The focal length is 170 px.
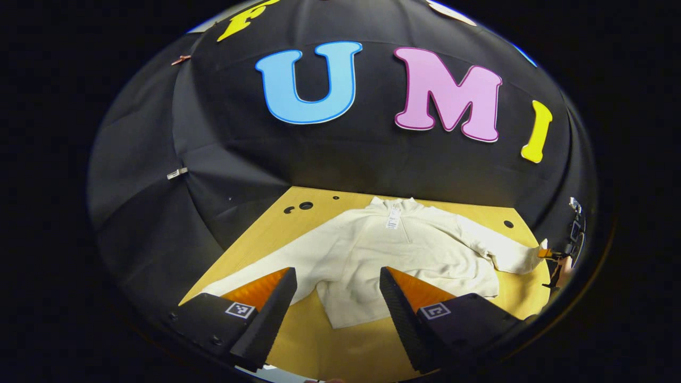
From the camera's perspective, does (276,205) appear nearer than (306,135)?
No

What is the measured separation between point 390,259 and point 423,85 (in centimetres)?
50.6

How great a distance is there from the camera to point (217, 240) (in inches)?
26.04

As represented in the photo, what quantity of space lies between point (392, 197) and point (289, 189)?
44.1cm

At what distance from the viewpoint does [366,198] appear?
25.81 inches

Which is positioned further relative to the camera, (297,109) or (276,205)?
(276,205)

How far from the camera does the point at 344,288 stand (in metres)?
0.313

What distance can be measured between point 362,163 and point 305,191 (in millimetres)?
299

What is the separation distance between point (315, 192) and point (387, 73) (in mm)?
566

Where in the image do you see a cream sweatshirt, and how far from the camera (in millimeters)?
(404, 255), 373 millimeters

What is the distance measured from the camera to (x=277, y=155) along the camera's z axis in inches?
24.18

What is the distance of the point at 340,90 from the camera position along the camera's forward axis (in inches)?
15.10

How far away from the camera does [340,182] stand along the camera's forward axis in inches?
25.55

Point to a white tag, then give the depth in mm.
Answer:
(393, 219), 520 mm

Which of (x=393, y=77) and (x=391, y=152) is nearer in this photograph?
(x=393, y=77)

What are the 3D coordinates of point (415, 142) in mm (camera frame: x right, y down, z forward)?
(222, -178, 444)

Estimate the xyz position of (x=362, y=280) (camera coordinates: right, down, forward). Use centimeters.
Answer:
(4.7, 20.8, 32.5)

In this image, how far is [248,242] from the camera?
454 mm

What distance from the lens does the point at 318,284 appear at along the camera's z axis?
32.2cm

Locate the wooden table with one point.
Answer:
(361, 351)
